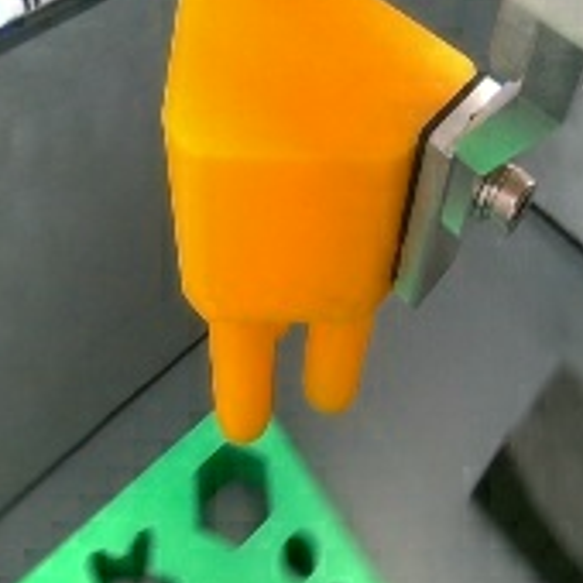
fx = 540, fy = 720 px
Please compare the point at column 269, row 313 and the point at column 142, row 66 and say which is nearer to the camera. the point at column 269, row 313
is the point at column 454, row 111 nearer to camera compared to the point at column 372, row 457
Reply YES or NO. YES
So how far away from us is the point at column 114, row 142 in this picture, in mm? 396 millimeters
